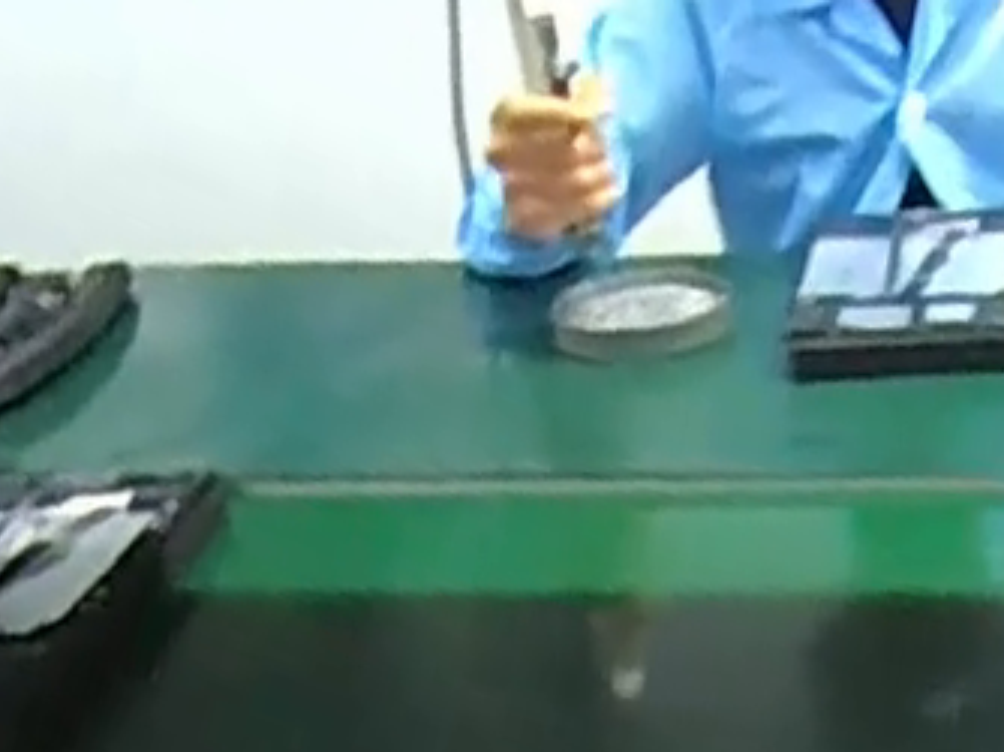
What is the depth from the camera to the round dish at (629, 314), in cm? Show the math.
Opposite edges: (549, 322), (730, 305)
True size across the view ≈ 12.0 cm
Apparent size = √((730 - 549)² + (322 - 305)²) = 182 px
Focal length ≈ 1790 px
Depth = focal length × true size / apparent size = 1790 × 12.0 / 182 = 118.0 cm
